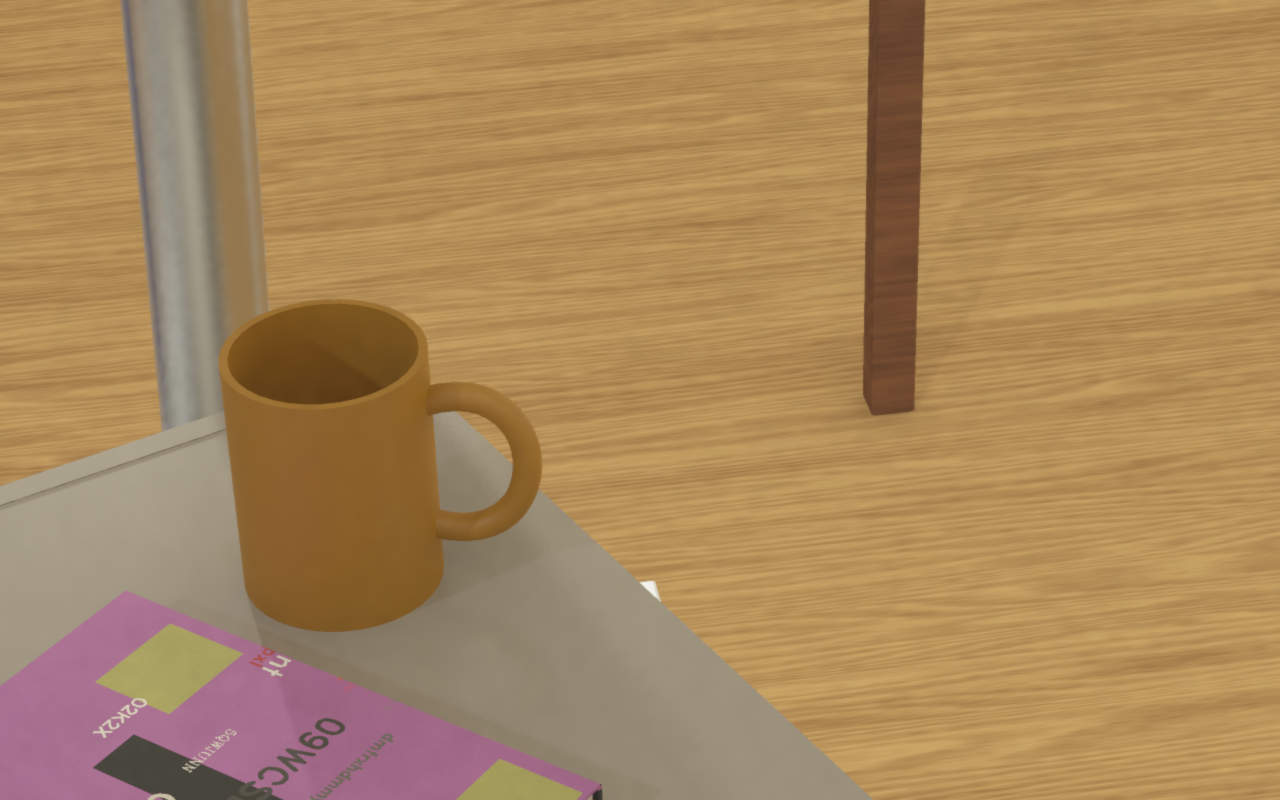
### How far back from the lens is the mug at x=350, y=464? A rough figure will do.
about 1.0 m

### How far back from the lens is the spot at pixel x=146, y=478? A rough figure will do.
about 1.1 m

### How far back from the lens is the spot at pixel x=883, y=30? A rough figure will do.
about 3.4 m

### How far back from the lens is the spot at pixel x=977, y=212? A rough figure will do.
about 4.1 m

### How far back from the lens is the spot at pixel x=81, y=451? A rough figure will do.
about 3.6 m

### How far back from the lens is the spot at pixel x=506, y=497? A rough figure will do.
about 1.0 m

